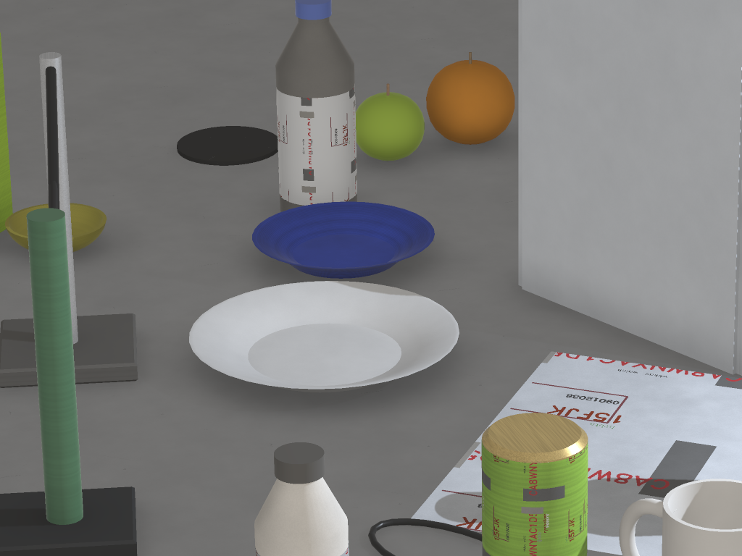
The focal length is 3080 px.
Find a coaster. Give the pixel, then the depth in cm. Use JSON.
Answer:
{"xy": [227, 145], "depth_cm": 274.6}

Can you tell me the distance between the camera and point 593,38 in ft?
7.542

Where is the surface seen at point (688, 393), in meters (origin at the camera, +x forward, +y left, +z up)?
(2.252, -0.232, -0.084)

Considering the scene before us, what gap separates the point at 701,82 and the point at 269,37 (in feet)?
2.930

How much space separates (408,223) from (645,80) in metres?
0.331

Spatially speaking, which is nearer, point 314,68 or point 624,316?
point 624,316

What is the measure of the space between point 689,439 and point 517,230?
41.8 cm

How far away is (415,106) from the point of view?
8.858ft

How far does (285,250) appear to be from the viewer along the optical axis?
8.221 feet

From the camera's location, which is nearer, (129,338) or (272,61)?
(129,338)

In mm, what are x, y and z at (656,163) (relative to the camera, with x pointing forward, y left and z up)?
(2283, -211, 85)

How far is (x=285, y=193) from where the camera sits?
2586 mm

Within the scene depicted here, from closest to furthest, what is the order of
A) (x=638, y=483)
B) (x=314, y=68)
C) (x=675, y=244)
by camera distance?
(x=638, y=483)
(x=675, y=244)
(x=314, y=68)

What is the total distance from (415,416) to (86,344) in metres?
0.268

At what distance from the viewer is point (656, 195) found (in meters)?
2.292

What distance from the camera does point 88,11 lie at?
3133mm

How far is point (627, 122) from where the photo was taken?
7.530 feet

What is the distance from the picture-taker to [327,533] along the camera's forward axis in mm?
1823
